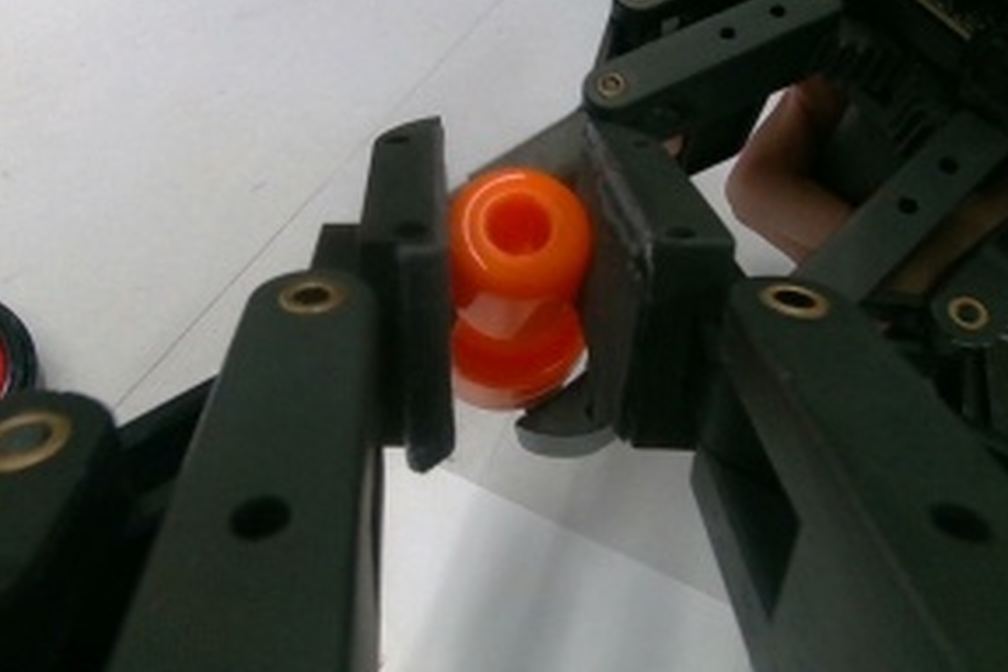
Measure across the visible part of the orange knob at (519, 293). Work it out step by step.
True span: about 3.2 cm
Edge pixels: (519, 169), (519, 404)
Span in pixels = 404 - 169 = 235 px
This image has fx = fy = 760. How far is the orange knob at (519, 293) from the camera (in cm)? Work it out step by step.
Depth = focal length * true span / span in pixels = 760 * 3.2 / 235 = 10.3 cm
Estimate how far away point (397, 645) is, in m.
0.166
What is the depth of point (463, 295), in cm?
9.8
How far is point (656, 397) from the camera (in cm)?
8.4
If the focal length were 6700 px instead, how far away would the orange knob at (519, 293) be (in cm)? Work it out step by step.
Depth = focal length * true span / span in pixels = 6700 * 3.2 / 235 = 91.2 cm
